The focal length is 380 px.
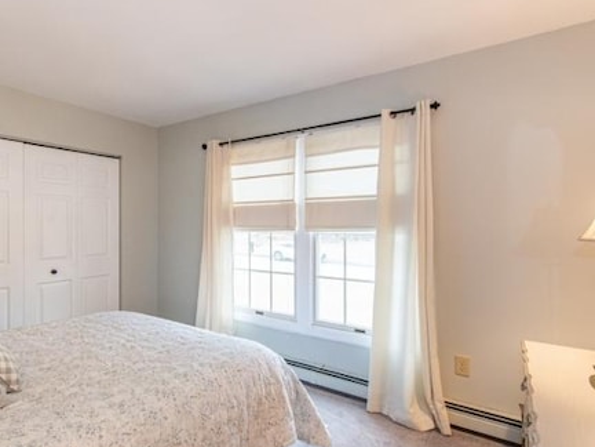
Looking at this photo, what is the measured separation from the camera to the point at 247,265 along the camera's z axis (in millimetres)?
3397

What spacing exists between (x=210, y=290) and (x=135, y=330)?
127 cm

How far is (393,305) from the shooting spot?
2.67 meters

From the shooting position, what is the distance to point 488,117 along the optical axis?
2.47 meters

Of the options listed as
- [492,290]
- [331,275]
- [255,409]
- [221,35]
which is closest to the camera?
[255,409]

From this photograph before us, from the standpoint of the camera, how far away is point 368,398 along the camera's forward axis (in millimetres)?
2700

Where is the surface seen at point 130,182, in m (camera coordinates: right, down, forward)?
(-1.69, -0.41, 3.60)

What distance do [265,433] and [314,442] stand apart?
16.3 inches

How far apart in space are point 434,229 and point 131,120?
2902 millimetres

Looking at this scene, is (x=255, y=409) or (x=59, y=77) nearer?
(x=255, y=409)

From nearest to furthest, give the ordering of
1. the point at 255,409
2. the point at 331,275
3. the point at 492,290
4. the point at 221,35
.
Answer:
1. the point at 255,409
2. the point at 221,35
3. the point at 492,290
4. the point at 331,275

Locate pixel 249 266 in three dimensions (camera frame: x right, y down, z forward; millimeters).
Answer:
(-450, 390, 3380)

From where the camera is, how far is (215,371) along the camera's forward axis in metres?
1.63

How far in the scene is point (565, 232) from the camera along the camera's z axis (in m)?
2.29

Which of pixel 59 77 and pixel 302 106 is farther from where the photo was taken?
pixel 302 106

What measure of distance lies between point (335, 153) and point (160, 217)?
2.03m

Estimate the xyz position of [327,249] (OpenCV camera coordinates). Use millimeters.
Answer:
(205, 199, 3023)

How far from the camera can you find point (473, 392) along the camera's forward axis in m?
2.51

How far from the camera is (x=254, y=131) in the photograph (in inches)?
130

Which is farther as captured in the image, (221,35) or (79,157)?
(79,157)

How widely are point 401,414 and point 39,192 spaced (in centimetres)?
316

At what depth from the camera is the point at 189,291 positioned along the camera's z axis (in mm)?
3669

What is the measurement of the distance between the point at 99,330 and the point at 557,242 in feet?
8.64
